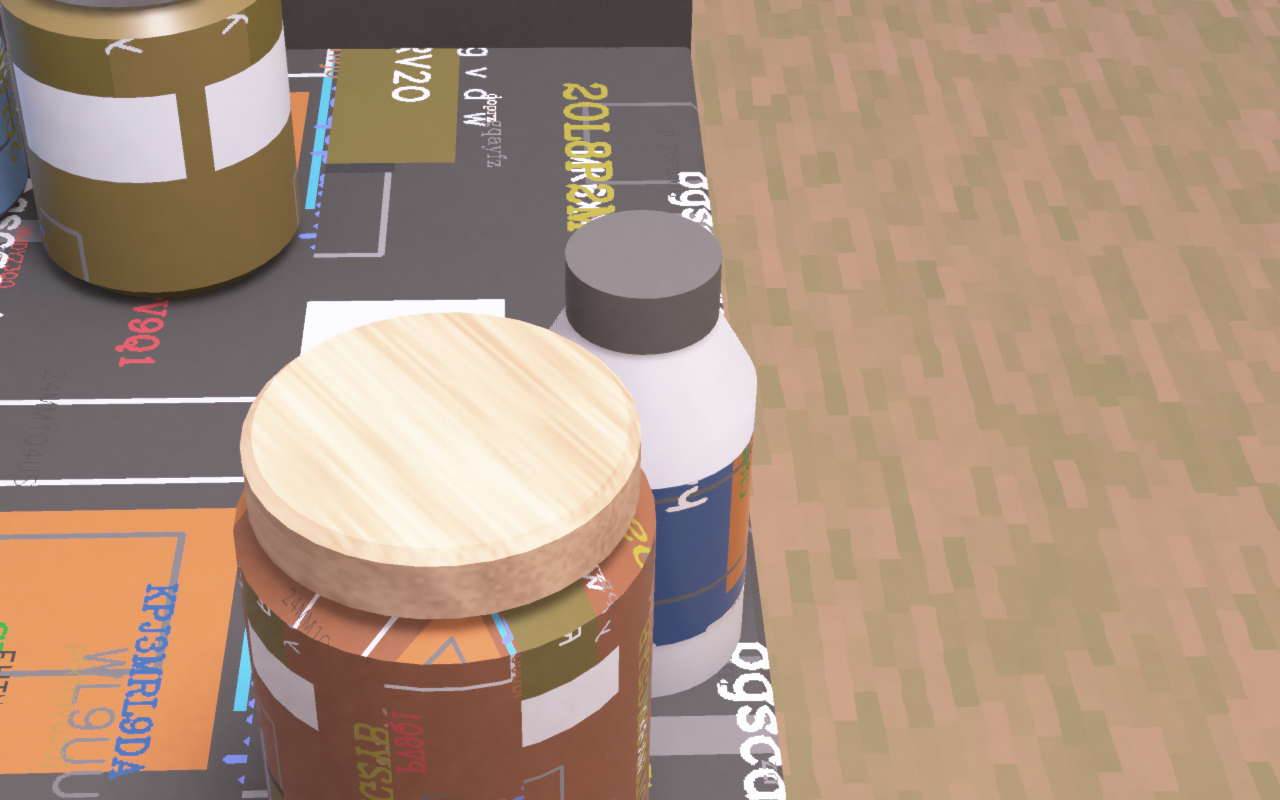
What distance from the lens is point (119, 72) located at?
0.514m

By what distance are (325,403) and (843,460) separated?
1378mm

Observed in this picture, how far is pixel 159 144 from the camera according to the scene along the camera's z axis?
1.729 ft

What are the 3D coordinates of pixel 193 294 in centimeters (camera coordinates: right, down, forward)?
(-11.7, -2.8, 56.3)

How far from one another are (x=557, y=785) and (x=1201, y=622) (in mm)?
1290

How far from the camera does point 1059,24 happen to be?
2.295 m

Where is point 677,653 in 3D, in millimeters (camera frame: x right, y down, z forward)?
(8, 53, 446)

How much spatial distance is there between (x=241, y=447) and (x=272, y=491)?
14 millimetres

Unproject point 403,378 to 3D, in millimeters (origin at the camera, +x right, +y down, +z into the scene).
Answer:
(-40, -4, 359)

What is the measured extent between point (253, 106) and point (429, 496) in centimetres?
23.0

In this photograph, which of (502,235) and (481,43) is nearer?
(502,235)

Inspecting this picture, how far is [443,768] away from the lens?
0.349m

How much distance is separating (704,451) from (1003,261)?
5.128 ft

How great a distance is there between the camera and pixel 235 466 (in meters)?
0.509

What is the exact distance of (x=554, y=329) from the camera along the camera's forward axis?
0.421 metres

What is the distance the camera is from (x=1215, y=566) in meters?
1.623

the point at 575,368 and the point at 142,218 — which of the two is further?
the point at 142,218

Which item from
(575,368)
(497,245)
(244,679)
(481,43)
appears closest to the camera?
(575,368)

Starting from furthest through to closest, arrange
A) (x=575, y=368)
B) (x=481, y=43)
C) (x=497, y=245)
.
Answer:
(x=481, y=43) → (x=497, y=245) → (x=575, y=368)

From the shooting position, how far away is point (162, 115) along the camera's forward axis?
1.715 feet

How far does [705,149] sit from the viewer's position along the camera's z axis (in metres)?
2.082

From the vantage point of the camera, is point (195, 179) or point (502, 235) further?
point (502, 235)

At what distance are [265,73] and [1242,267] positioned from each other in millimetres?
1539
